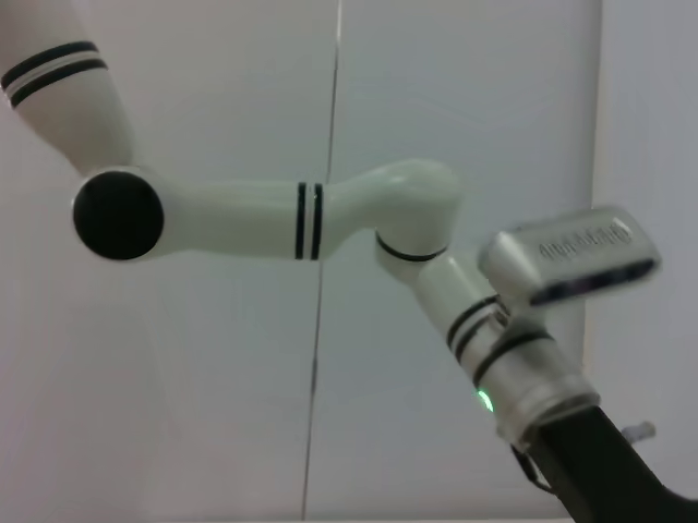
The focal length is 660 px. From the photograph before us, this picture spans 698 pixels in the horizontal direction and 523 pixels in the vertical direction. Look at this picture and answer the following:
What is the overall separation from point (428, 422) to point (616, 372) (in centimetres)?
22.1

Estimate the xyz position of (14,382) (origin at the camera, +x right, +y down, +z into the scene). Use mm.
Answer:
(-337, 119, 659)

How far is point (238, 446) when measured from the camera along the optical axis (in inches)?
27.88

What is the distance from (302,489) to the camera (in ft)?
2.371

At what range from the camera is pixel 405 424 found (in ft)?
2.476

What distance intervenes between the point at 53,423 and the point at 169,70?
0.384 meters

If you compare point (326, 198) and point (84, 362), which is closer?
point (326, 198)

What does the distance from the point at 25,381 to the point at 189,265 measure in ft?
0.637

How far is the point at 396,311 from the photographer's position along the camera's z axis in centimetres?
75.8

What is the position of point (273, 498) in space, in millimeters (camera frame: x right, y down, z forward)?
(-89, 253, 713)

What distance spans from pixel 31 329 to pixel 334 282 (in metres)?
0.312

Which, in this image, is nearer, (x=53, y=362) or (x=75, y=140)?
(x=75, y=140)

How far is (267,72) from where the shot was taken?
736 millimetres

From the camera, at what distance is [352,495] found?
73.6 cm

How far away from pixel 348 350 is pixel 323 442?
10.5cm

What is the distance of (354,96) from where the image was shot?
758 millimetres

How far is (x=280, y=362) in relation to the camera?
72.2 cm

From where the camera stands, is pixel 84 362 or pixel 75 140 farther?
pixel 84 362

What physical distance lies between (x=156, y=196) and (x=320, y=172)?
36.9 cm

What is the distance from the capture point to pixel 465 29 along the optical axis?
2.594 feet

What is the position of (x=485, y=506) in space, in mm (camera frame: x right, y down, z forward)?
(150, 282, 770)
